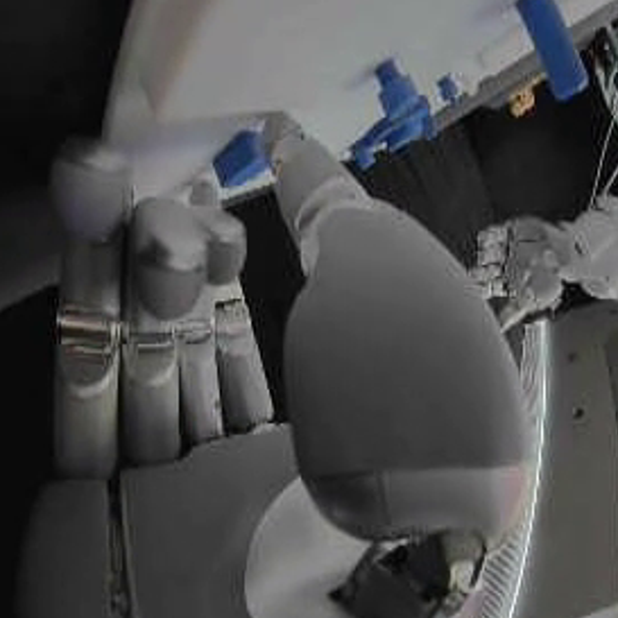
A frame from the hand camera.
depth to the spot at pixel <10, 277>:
11.3 cm
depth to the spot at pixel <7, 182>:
6.1 cm
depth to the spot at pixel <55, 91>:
4.9 cm
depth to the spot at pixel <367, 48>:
7.5 cm
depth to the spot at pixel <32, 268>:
12.3 cm
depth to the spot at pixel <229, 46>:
4.4 cm
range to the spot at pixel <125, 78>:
5.3 cm
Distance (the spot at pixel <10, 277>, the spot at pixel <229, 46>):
16.4 cm
